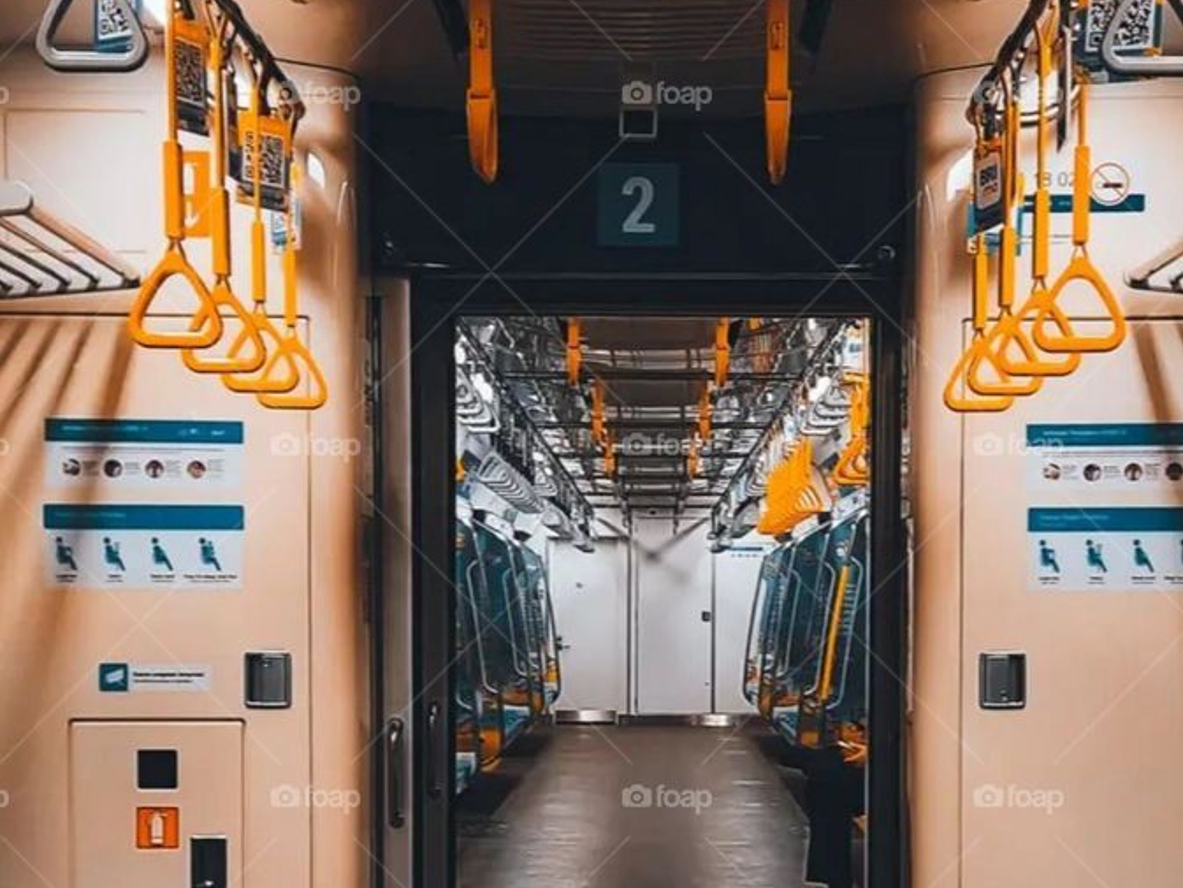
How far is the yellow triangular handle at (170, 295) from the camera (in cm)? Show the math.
Endpoints: (175, 239), (175, 351)
True size ≈ 20.7 cm
Size in the image = 351 − 239 = 112 px
Focal length ≈ 1840 px
Depth = focal length × true size ÷ size in the image = 1840 × 20.7 ÷ 112 = 340.1 cm
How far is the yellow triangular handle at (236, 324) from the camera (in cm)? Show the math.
Endpoints: (227, 282), (227, 378)
True size ≈ 20.0 cm
Size in the image = 378 − 282 = 96 px
Depth = focal length × true size ÷ size in the image = 1840 × 20.0 ÷ 96 = 383.3 cm
